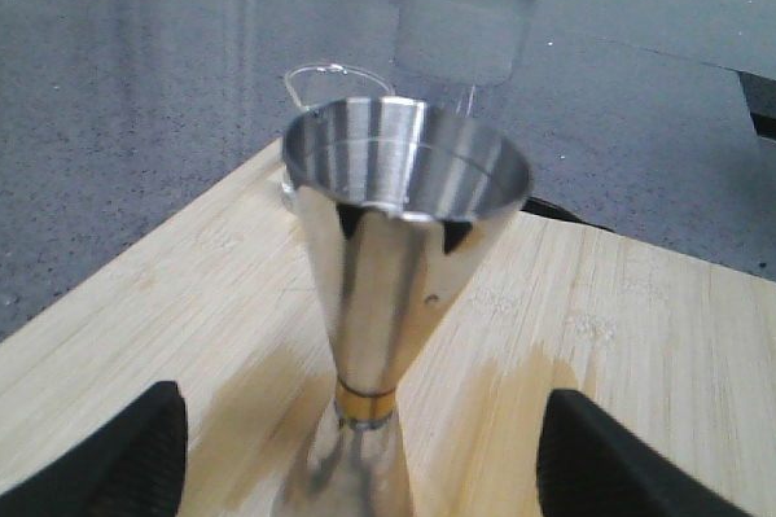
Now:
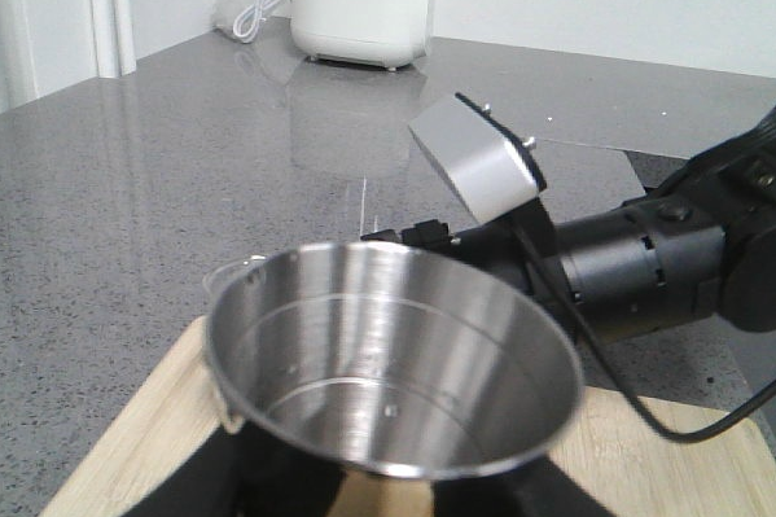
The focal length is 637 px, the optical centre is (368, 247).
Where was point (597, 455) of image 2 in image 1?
[625, 288]
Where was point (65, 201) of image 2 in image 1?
[182, 41]
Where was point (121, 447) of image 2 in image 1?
[209, 209]
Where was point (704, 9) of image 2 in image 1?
out of view
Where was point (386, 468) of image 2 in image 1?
moved
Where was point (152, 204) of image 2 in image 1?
[257, 53]
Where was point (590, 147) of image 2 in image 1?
[702, 63]
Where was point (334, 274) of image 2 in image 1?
moved
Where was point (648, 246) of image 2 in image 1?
moved
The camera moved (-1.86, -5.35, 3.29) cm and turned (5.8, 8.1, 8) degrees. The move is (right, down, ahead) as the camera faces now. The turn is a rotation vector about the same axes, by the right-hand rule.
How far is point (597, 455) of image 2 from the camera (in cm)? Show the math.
Match in image 1: (625, 288)
Lens distortion: small
With the camera's turn undone = (625, 288) rotated by (-5.8, -8.1, -8) degrees = (535, 321)
Disparity in y = 321 - 455 = -134 px
Pixels from centre = 321 - 247 = 74 px
Depth = (focal length × move down - pixels from centre × move ahead) / disparity = (637 × (-5.35) - 74 × 3.29) / (-134) = (-3407.95 - 243.46) / (-134) = -3651.41 / (-134) = 27.2 cm
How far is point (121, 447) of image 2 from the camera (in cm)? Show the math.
Match in image 1: (209, 209)
Lens distortion: small
With the camera's turn undone = (209, 209) rotated by (-5.8, -8.1, -8) degrees = (110, 303)
Disparity in y = 303 - 447 = -144 px
Pixels from centre = 303 - 247 = 56 px
Depth = (focal length × move down - pixels from centre × move ahead) / disparity = (637 × (-5.35) - 56 × 3.29) / (-144) = (-3407.95 - 184.24) / (-144) = -3592.19 / (-144) = 24.9 cm
